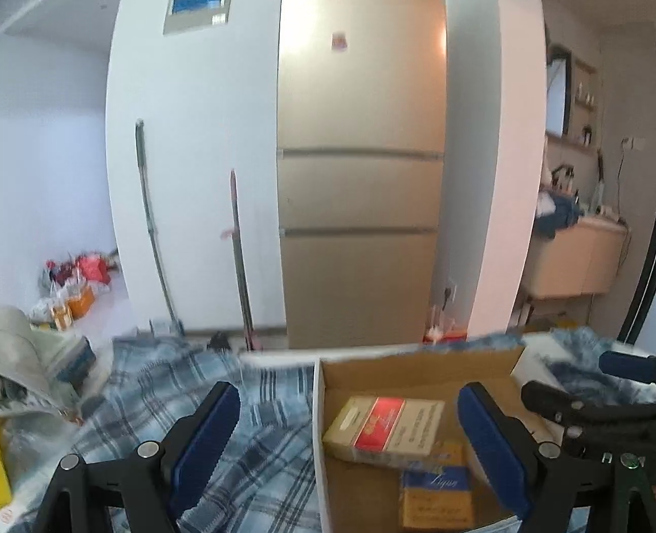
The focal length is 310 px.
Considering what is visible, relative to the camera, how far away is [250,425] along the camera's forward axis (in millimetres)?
261

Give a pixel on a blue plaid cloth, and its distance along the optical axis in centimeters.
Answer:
(258, 465), 21.8 centimeters

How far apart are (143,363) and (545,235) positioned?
144.4 cm

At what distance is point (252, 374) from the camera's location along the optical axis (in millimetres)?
324

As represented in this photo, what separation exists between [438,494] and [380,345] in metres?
0.997

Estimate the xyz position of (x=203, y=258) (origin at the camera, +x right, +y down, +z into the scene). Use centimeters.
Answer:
(-62.5, -5.2, 148.9)

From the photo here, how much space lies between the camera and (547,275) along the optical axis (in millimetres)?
1189

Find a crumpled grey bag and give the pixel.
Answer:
(19, 358)

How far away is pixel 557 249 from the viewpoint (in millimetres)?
1127

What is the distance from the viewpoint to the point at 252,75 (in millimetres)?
1195

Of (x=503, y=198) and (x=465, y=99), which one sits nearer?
(x=503, y=198)

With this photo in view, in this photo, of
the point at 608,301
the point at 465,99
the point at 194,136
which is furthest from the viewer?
the point at 608,301

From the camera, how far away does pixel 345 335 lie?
3.671 feet

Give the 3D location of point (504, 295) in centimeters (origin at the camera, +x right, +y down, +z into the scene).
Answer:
(77.9, 11.5, 122.2)

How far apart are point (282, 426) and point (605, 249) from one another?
175.8cm

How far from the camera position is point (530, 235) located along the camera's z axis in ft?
3.675

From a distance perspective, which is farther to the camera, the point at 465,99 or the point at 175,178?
the point at 175,178

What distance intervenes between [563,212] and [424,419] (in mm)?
1292

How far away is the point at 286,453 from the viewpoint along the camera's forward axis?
23.4 cm
